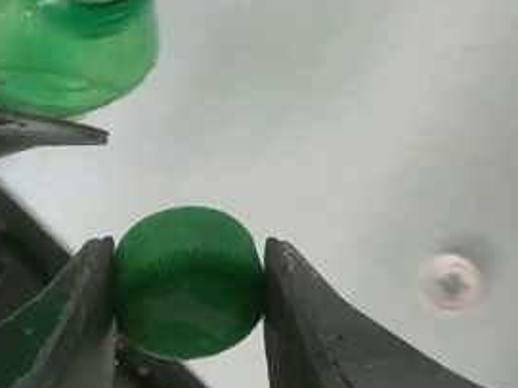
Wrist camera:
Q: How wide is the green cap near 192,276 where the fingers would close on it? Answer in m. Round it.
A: 0.03 m
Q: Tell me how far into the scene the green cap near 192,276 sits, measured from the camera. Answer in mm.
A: 129 mm
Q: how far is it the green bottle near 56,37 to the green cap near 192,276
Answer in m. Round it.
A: 0.08 m
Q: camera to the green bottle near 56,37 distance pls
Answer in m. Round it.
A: 0.19 m
